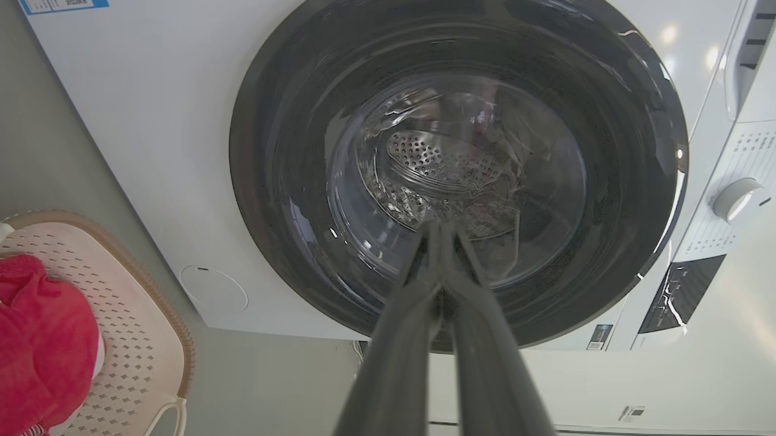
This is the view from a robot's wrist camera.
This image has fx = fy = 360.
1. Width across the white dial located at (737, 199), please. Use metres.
Around 0.048 m
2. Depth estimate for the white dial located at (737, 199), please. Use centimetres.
Around 34.9 cm
